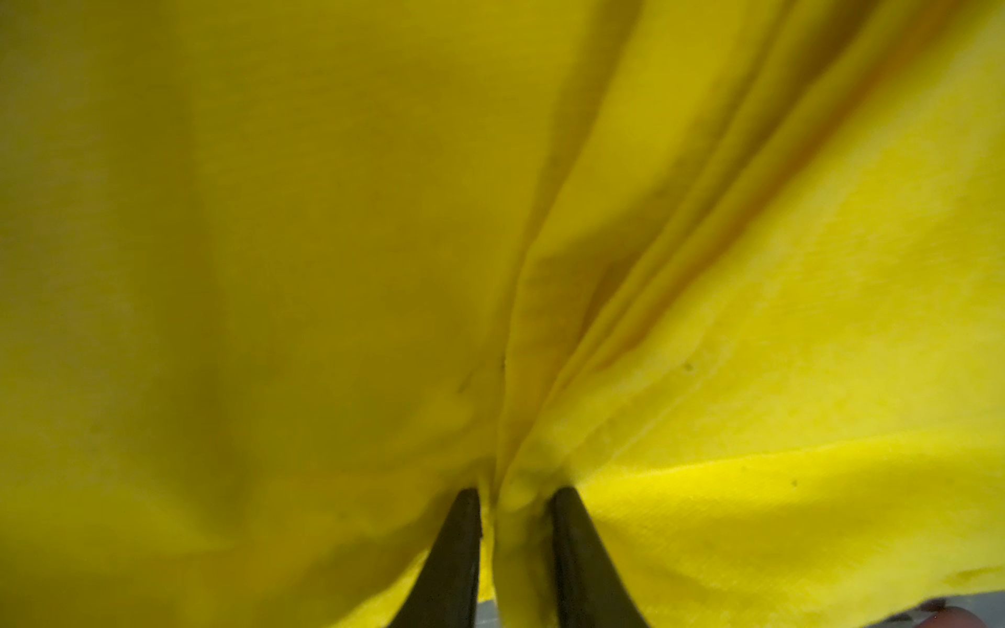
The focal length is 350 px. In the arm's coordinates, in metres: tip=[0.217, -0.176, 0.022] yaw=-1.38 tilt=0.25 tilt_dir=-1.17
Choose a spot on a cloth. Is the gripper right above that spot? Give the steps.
Cloth: at (403, 251)
Spot straight below the gripper: (506, 509)
Offset right in the image ≈ -0.019 m
Offset up in the image ≈ 0.065 m
Image right, in the arm's axes = (cos(yaw), sin(yaw)) = (cos(-1.38), sin(-1.38)) = (0.190, -0.982)
Image up, in the arm's axes = (-sin(yaw), cos(yaw)) = (0.982, 0.190)
Move = offset right · image right + offset up · image up = -0.019 · (0.190, -0.982) + 0.065 · (0.982, 0.190) = (0.060, 0.031) m
Target = tip + move = (0.217, -0.176) + (0.060, 0.031) = (0.277, -0.145) m
Distance to move = √(0.060² + 0.031²) = 0.068 m
Lined up (within 0.02 m)? 0.068 ≥ 0.02, so no
